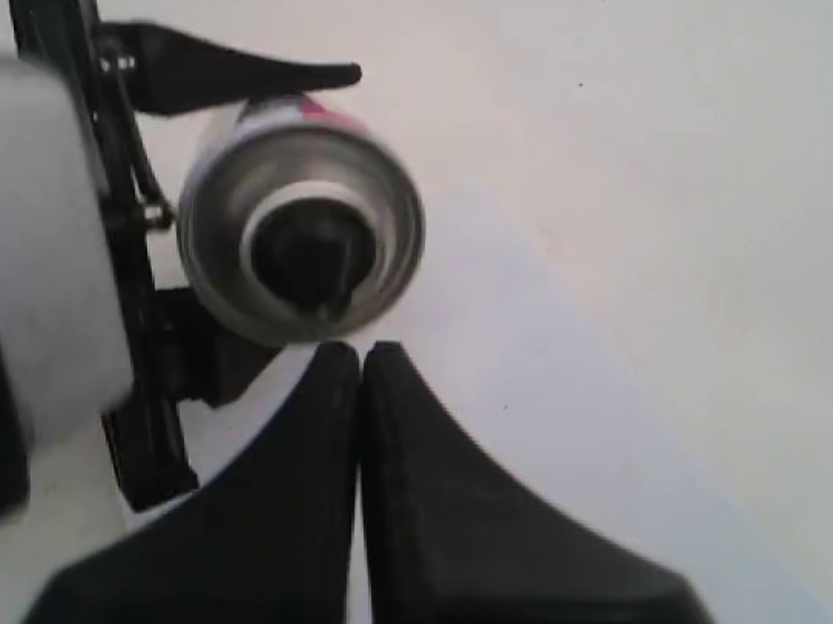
Am I, at my fingertips, closer than 0.042 m to the can at <301, 229>?
no
